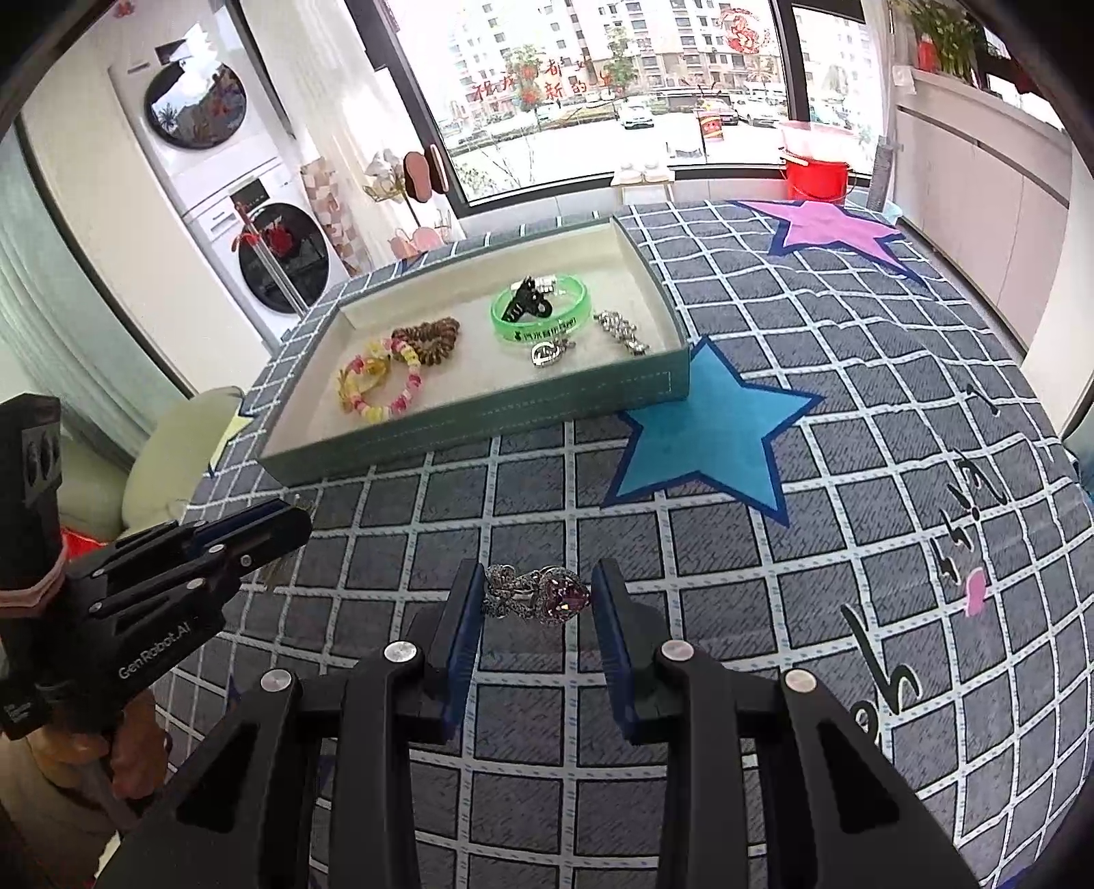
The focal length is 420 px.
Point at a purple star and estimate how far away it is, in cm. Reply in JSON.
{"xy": [835, 226], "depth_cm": 30.2}
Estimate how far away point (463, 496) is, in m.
0.23
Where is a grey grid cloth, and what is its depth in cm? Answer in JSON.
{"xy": [787, 616], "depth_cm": 14.0}
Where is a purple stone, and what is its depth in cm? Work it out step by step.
Pixel: (541, 595)
Opposite edges: (535, 619), (539, 569)
Span in the image = √((539 − 535)² + (619 − 569)²) = 50 px
Actual span ≈ 1.6 cm
Distance from the camera = focal length × actual span / span in the image = 420 × 1.6 / 50 = 13.4 cm
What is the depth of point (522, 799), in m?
0.13
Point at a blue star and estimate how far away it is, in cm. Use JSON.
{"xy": [705, 438], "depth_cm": 20.4}
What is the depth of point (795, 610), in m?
0.14
